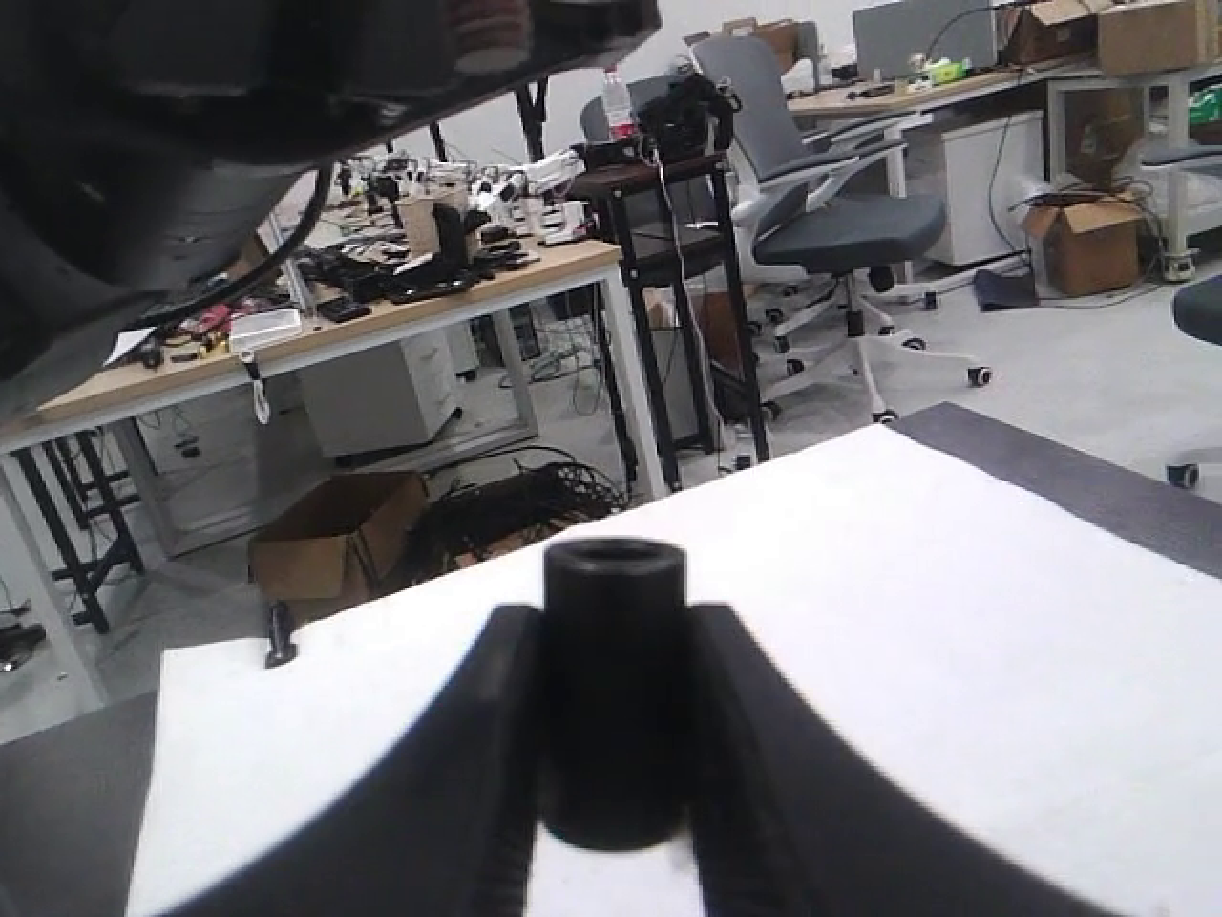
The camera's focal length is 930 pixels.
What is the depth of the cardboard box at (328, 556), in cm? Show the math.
Physical span ≈ 42.8 cm
Opposite edges: (274, 599), (423, 482)
Span in the image = √((423 - 274)² + (599 - 482)²) = 189 px
Depth = focal length × physical span / span in the image = 930 × 42.8 / 189 = 210.6 cm
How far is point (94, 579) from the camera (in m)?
2.49
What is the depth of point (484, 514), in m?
2.08
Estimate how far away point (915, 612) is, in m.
0.56
